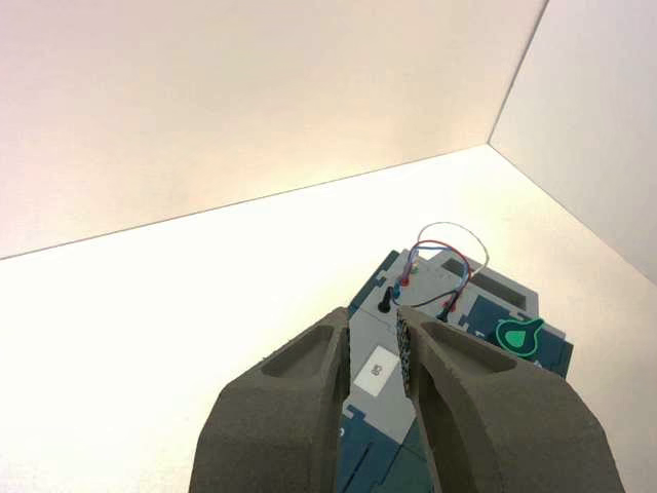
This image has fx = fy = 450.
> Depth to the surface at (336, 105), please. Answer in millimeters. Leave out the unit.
640
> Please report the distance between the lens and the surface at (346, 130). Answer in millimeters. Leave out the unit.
683
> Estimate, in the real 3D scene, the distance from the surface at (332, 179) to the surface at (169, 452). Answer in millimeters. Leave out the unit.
468
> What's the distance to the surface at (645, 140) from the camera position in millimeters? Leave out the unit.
620
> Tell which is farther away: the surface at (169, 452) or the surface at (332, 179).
surface at (332, 179)
